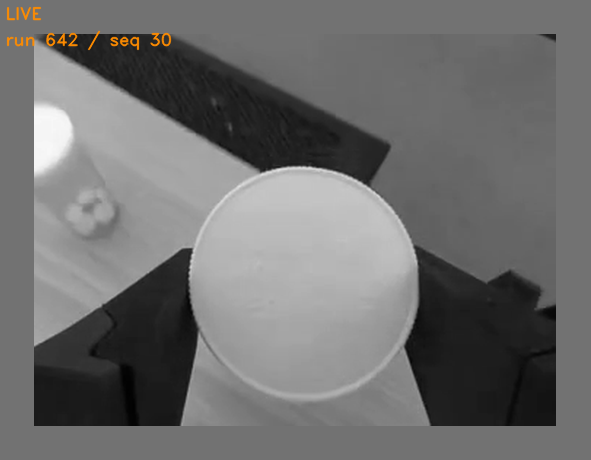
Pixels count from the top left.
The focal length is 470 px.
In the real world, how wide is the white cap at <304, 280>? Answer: roughly 44 millimeters
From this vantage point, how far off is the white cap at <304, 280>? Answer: roughly 89 millimeters
